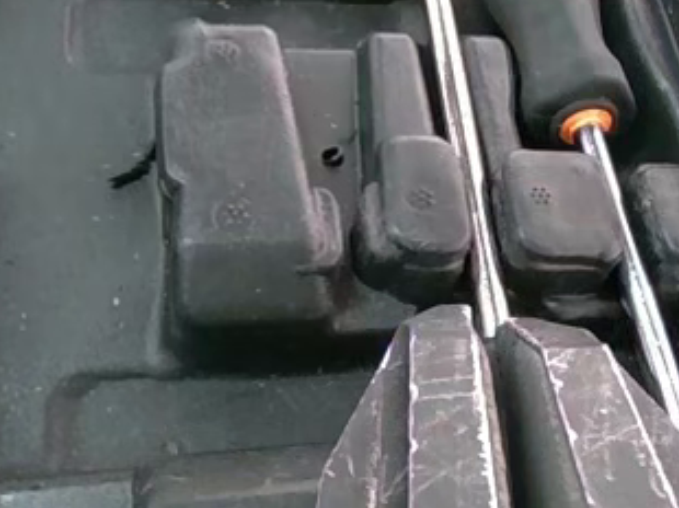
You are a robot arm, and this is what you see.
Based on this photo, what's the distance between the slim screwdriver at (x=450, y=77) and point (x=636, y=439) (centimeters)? 8.4 centimeters
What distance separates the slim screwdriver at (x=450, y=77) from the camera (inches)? 5.6 inches
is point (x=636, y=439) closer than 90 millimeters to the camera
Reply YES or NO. YES
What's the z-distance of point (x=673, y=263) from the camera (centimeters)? 12.6 centimeters
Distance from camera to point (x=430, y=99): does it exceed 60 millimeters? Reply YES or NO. YES
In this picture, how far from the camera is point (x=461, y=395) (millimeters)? 77 millimeters
